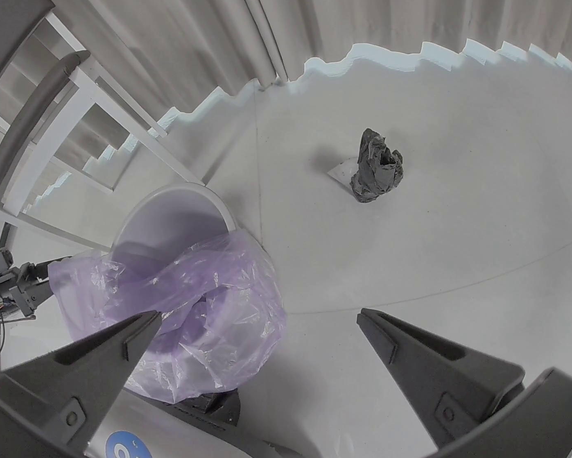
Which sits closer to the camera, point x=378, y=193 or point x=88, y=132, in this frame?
point x=378, y=193

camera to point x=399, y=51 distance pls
50.4 centimetres

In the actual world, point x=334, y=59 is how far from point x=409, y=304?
70.3 centimetres

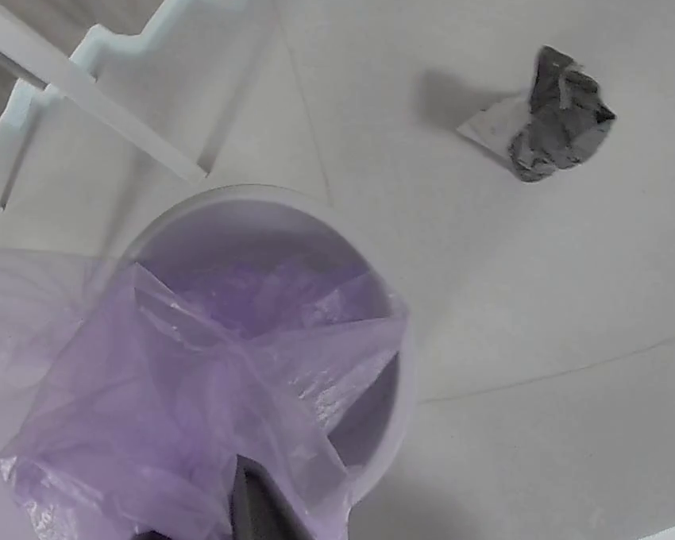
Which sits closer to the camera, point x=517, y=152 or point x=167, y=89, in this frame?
point x=517, y=152

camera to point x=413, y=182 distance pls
49.2 centimetres

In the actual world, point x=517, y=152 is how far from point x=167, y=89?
53.4 centimetres

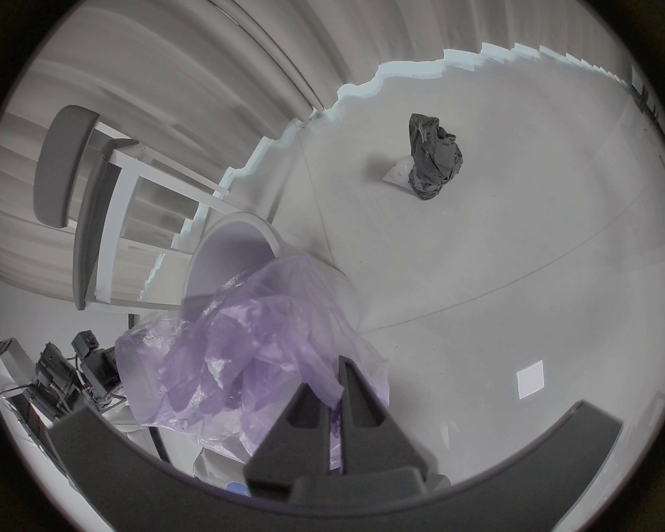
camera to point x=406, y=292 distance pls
31.0 centimetres

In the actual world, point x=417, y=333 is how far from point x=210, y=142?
82.1 centimetres

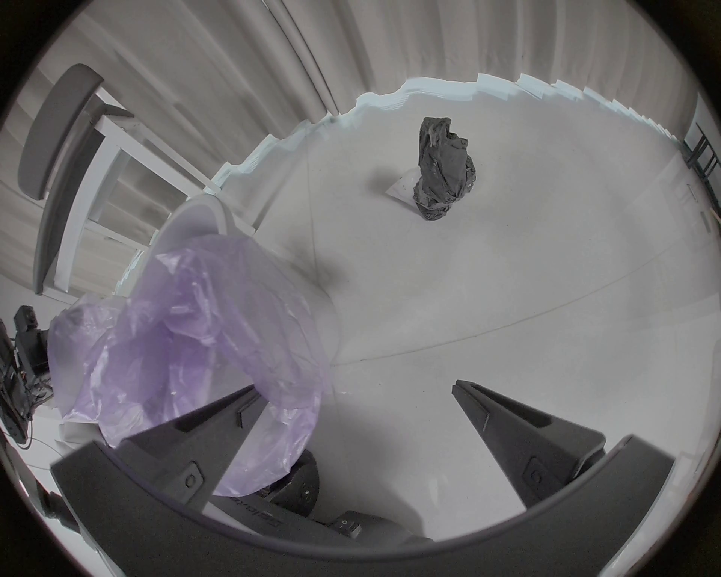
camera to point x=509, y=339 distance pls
23.8 centimetres

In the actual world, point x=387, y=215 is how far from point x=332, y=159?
25.2 centimetres

